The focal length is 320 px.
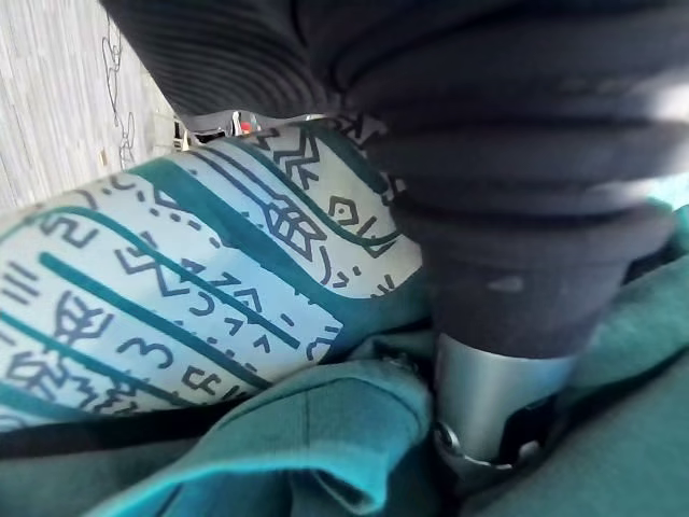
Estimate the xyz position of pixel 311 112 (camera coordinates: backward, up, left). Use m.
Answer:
(-0.083, 0.040, 0.011)

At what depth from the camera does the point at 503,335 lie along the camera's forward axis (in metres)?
0.061

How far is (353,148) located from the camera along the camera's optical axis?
0.238 ft

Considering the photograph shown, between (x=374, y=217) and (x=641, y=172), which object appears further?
(x=374, y=217)

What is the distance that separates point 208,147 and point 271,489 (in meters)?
0.078

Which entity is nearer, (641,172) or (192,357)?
(641,172)

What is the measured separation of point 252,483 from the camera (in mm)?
60

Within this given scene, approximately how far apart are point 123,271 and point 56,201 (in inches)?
0.86

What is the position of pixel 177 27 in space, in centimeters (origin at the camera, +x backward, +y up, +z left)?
(-8.8, 6.6, 4.8)

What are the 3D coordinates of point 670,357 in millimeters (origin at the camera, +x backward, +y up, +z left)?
(-67, -18, -66)

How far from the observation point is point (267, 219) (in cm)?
6.5

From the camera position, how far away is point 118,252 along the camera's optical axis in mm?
73

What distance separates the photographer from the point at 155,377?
6.4cm

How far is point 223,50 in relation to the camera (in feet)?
0.238

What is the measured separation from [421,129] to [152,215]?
0.063 m

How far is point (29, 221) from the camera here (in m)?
0.069

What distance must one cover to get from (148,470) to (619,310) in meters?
0.098

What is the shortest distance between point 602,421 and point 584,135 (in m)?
0.056

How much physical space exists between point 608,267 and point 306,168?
0.058 metres

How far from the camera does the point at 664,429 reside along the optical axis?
2.44 inches
